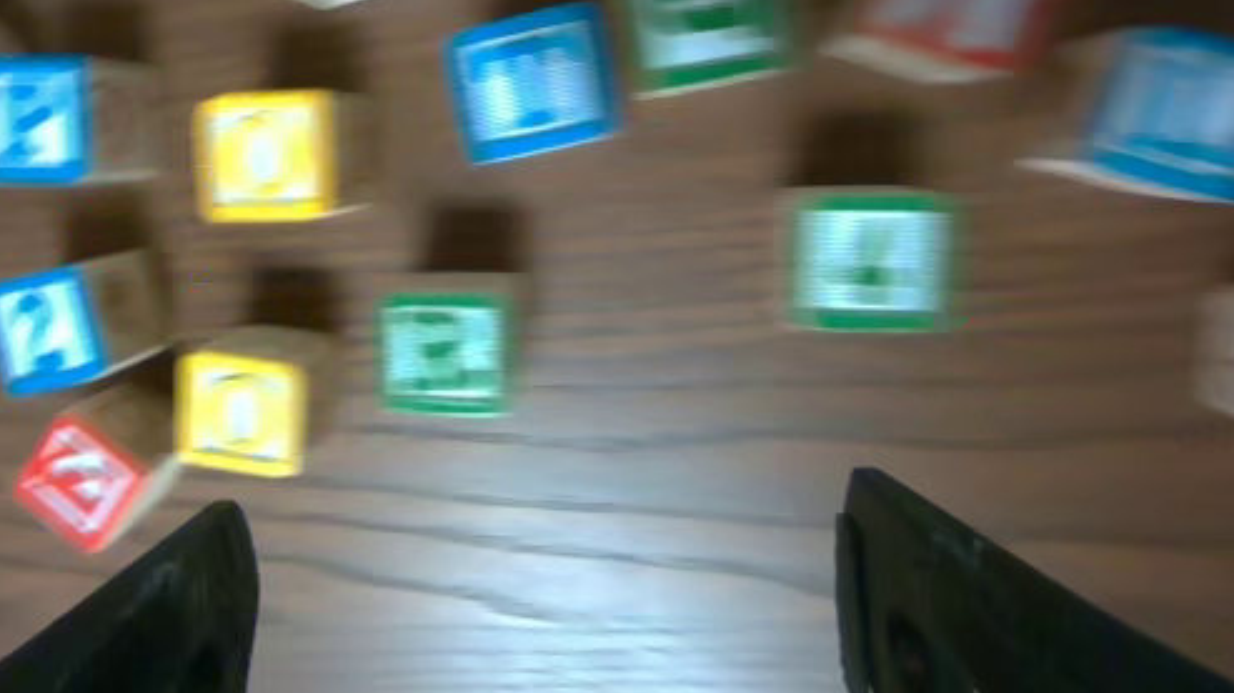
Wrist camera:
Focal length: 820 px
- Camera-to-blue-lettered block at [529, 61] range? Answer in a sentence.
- The blue-lettered block at [529, 61] lies at roughly 18.0cm from the camera.
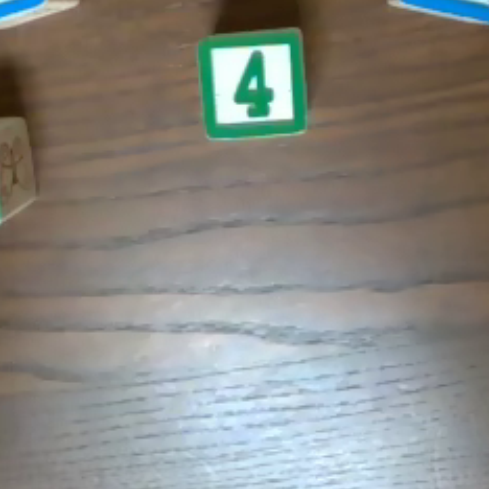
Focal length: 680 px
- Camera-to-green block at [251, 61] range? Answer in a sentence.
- The green block at [251, 61] lies at roughly 19.6cm from the camera.
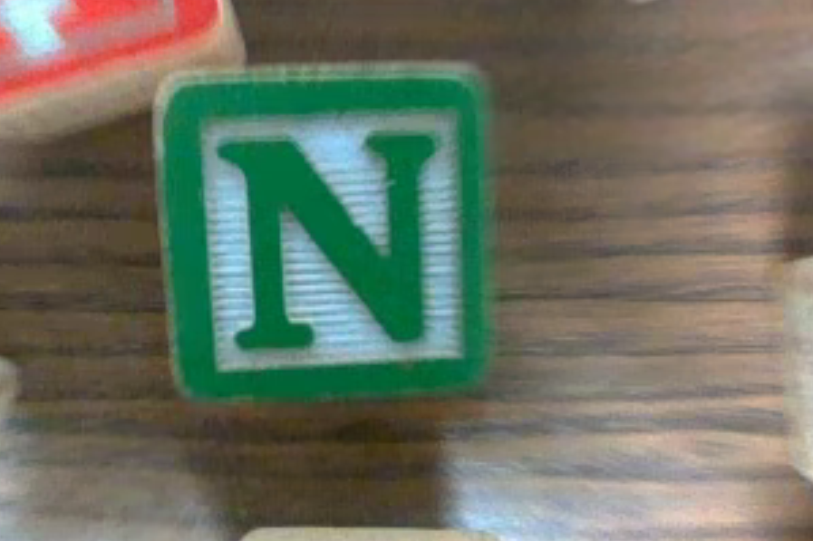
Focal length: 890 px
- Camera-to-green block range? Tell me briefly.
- The green block lies at roughly 7.9cm from the camera.
